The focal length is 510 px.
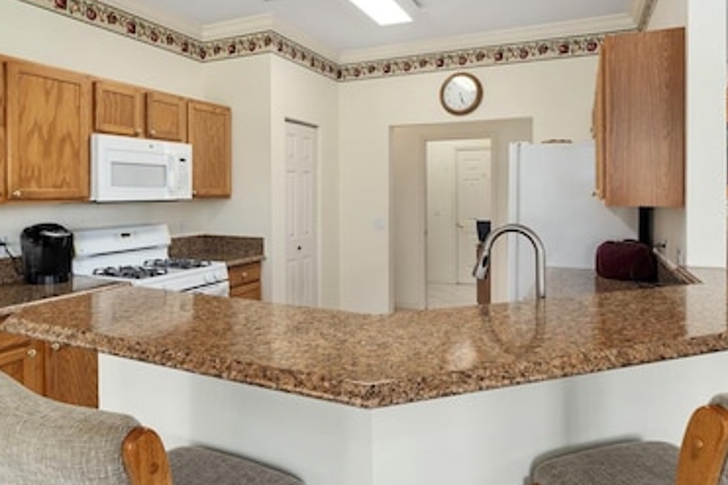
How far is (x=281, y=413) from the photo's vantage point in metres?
1.11

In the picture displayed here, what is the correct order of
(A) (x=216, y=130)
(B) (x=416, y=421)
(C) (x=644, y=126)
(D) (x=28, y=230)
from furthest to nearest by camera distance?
(A) (x=216, y=130) → (D) (x=28, y=230) → (C) (x=644, y=126) → (B) (x=416, y=421)

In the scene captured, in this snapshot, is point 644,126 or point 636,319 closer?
point 636,319

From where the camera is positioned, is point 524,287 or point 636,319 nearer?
point 636,319

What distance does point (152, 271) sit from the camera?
3006mm

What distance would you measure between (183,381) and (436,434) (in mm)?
599

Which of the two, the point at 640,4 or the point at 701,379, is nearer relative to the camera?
the point at 701,379

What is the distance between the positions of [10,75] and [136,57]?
3.61ft

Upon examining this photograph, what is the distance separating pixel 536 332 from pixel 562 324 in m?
0.09

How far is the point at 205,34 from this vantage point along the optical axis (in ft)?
12.5

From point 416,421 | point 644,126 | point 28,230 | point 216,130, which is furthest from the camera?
point 216,130

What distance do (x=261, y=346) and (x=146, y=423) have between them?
601mm

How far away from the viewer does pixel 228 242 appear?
3925 millimetres

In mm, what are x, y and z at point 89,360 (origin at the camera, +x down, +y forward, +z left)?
(560, 2565, 1354)

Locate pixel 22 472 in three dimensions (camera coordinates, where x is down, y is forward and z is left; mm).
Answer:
(309, 735, 470)

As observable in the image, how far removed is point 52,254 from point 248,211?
1.45m

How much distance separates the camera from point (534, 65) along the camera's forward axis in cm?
399

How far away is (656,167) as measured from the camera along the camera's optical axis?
1980 mm

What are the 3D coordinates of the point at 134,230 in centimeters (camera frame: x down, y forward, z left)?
(-9, 330, 150)

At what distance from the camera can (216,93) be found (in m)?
3.88

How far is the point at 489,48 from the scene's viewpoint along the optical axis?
161 inches

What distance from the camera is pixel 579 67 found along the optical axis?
12.6 feet

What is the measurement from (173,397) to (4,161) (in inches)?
73.2
